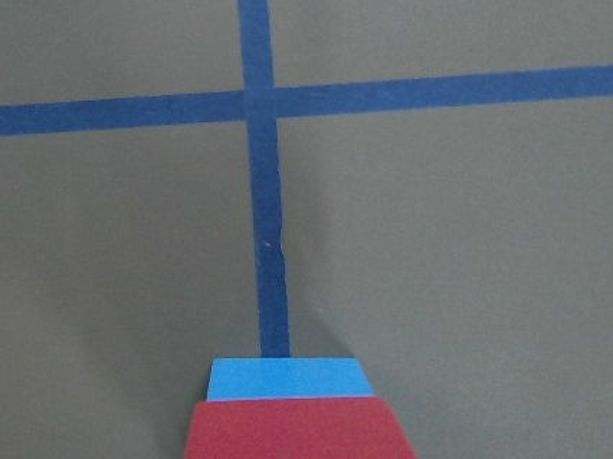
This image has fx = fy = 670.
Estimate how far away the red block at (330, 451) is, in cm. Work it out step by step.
Actual span ≈ 5.2 cm
Endpoints: (186, 451), (412, 451)
Apparent span = 412 - 186 = 226 px
Depth = focal length * actual span / apparent span = 670 * 5.2 / 226 = 15.4 cm
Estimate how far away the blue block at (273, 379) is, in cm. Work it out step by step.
Actual span ≈ 4.8 cm
Endpoints: (210, 379), (366, 379)
Apparent span = 366 - 210 = 156 px
Depth = focal length * actual span / apparent span = 670 * 4.8 / 156 = 20.6 cm
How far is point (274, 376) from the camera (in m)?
0.206
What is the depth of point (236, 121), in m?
0.222
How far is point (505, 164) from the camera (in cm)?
22.1
